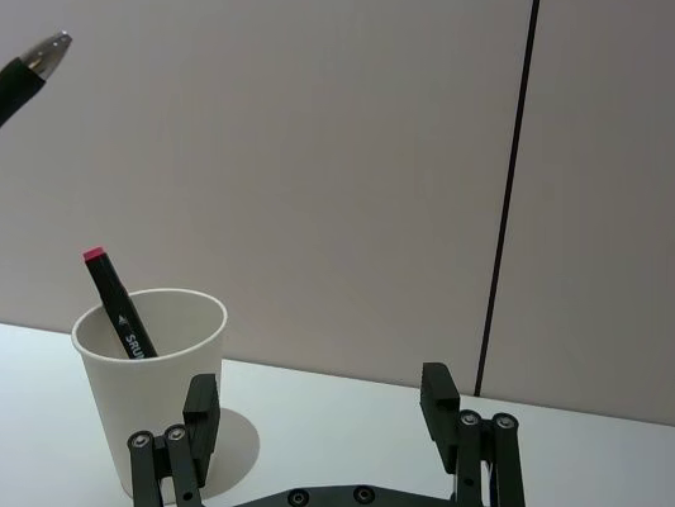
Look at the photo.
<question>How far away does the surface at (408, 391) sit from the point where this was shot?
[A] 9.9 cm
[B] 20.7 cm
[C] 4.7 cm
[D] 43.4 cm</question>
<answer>[D]</answer>
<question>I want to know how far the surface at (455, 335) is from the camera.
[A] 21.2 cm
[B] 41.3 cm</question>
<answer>[B]</answer>
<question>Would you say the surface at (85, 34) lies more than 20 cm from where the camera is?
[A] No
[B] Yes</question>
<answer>[B]</answer>
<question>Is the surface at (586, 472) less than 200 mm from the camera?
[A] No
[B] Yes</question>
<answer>[A]</answer>
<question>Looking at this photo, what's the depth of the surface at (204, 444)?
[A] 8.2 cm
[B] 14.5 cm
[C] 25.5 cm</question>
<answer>[B]</answer>
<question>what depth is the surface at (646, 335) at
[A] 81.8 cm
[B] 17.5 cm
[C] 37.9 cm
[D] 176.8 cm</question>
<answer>[C]</answer>
